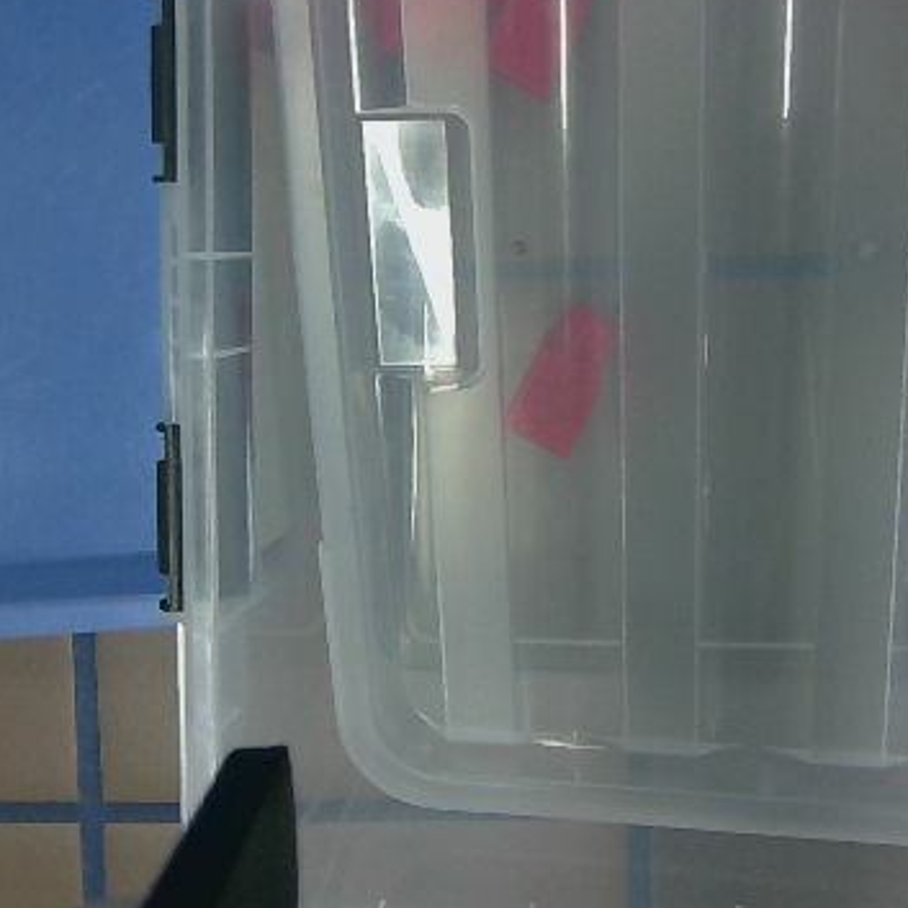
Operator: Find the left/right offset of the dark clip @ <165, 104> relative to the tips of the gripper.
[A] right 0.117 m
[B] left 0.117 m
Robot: B
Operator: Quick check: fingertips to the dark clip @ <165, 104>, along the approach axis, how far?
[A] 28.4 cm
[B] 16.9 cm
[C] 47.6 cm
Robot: B
